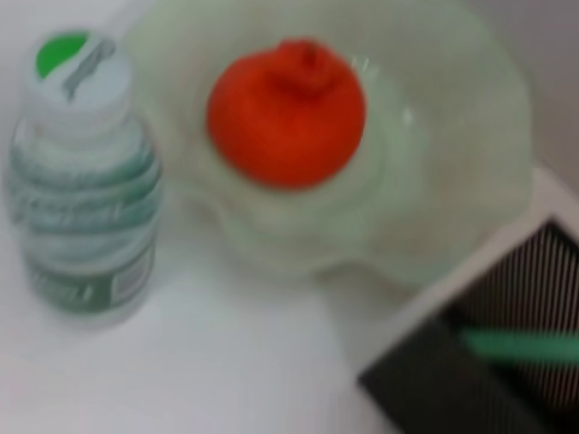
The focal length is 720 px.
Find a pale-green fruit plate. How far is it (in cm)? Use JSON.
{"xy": [447, 76], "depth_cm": 42.2}
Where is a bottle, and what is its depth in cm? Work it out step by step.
Pixel: (83, 209)
Edge pixels: (5, 177), (160, 168)
Apparent size = √((160 - 5)² + (177 - 168)²) = 155 px
Physical size ≈ 5.3 cm
Distance from the camera = focal length × physical size / apparent size = 720 × 5.3 / 155 = 24.6 cm
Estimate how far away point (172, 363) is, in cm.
34.5
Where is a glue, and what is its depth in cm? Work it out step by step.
Pixel: (543, 347)
Edge pixels: (538, 362), (539, 331)
Apparent size = √((539 - 538)² + (362 - 331)²) = 31 px
Physical size ≈ 1.3 cm
Distance from the camera = focal length × physical size / apparent size = 720 × 1.3 / 31 = 30.2 cm
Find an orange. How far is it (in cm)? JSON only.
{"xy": [288, 113], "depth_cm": 36.8}
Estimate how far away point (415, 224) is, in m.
0.389
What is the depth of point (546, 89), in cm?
40.5
